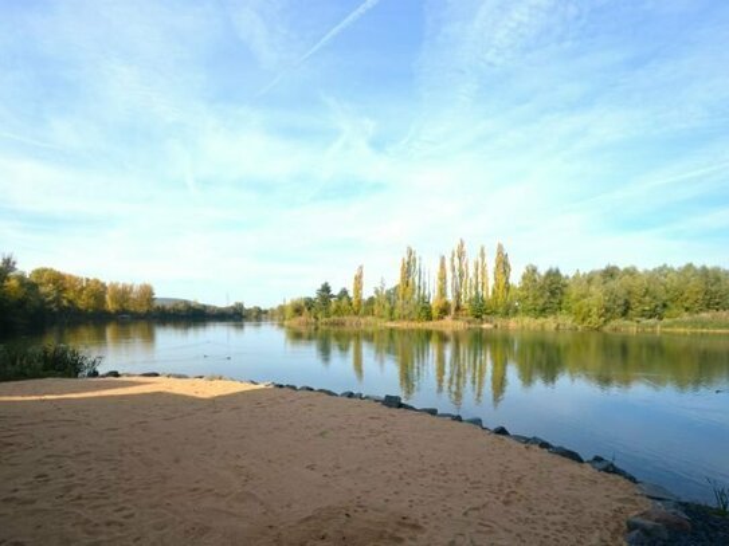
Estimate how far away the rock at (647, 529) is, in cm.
440.6
